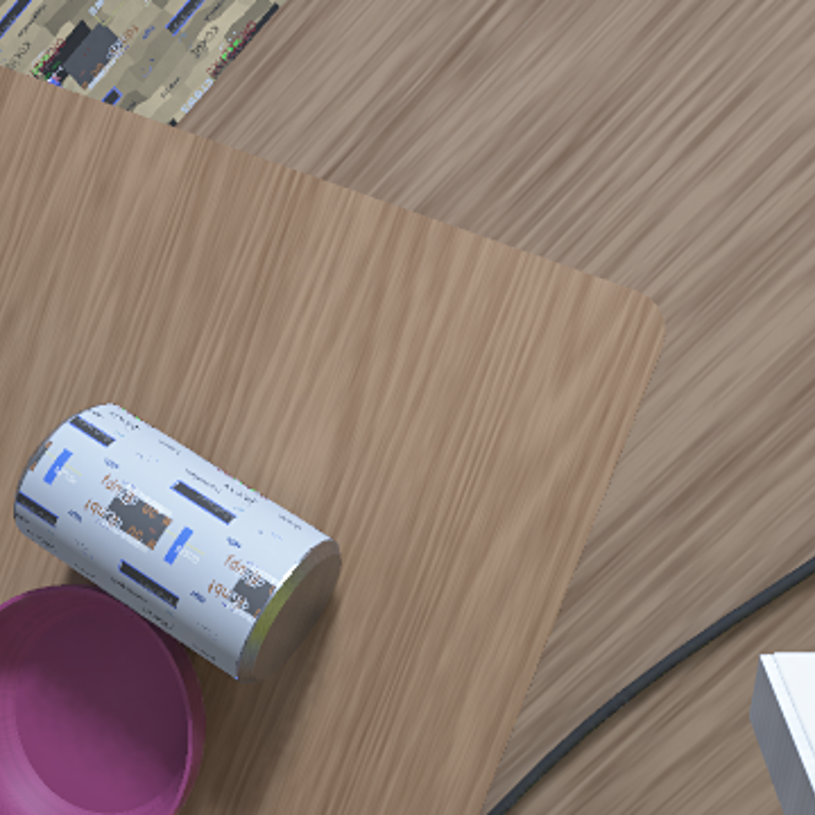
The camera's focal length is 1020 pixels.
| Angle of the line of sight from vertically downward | 17° |
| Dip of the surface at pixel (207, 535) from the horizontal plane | 33° |
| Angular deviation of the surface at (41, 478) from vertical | 86° |
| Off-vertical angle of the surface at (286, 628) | 0° |
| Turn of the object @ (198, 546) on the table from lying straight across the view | 29° |
